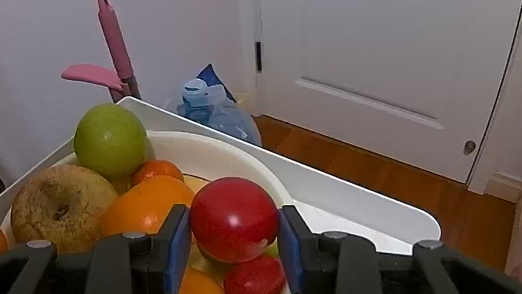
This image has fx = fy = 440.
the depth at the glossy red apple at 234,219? 13.0 centimetres
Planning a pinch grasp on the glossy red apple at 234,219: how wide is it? 2.8 centimetres
